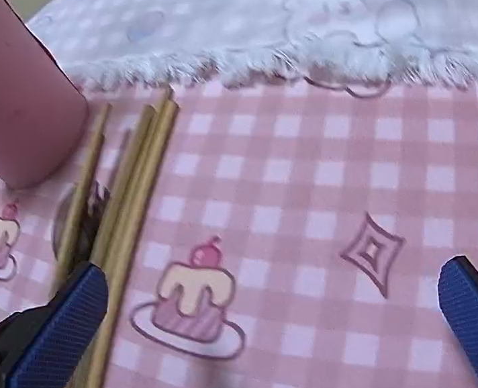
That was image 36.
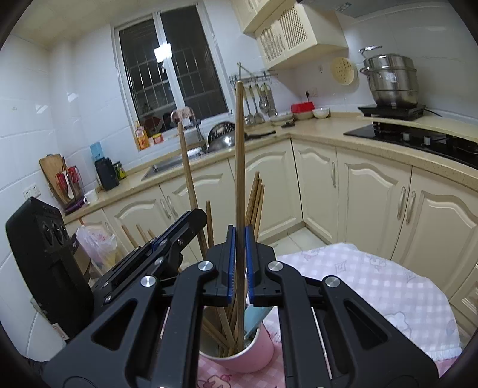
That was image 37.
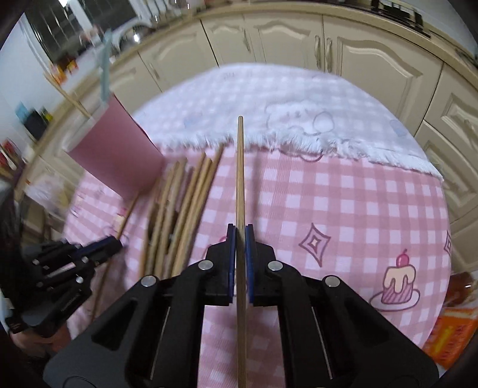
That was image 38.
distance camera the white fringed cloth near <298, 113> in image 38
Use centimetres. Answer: 19.4 cm
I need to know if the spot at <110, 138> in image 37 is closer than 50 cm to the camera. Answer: No
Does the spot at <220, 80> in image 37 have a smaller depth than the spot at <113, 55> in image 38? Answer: No
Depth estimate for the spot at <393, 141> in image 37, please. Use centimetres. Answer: 51.8 cm
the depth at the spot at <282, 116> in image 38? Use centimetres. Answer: 19.8 cm
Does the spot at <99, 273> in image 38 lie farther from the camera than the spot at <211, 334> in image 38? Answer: Yes
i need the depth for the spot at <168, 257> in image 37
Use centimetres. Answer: 10.0 cm
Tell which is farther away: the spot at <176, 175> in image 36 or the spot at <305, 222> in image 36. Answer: The spot at <176, 175> in image 36
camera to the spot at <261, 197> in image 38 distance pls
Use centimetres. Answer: 16.1 cm
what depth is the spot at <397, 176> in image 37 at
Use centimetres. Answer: 47.8 cm
